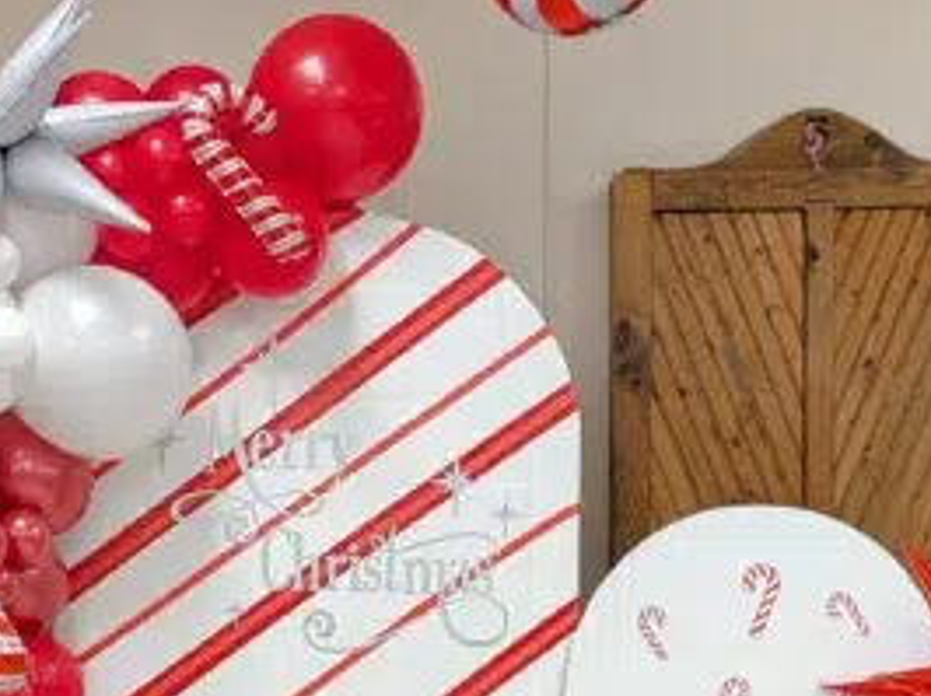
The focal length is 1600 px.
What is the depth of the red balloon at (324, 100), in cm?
247.9
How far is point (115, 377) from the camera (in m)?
2.416
